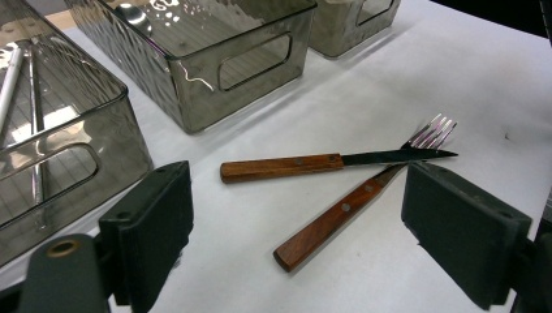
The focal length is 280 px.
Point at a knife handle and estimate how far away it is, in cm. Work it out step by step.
Pixel: (244, 171)
Edge pixels: (220, 173), (342, 161)
Apparent size = √((342 − 220)² + (173 − 161)²) = 123 px
Physical size ≈ 9.8 cm
Depth = focal length × physical size ÷ apparent size = 280 × 9.8 ÷ 123 = 22.3 cm
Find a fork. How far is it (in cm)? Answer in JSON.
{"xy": [301, 244], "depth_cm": 18.3}
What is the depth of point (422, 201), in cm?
8.6
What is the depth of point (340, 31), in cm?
31.4
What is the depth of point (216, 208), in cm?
20.6
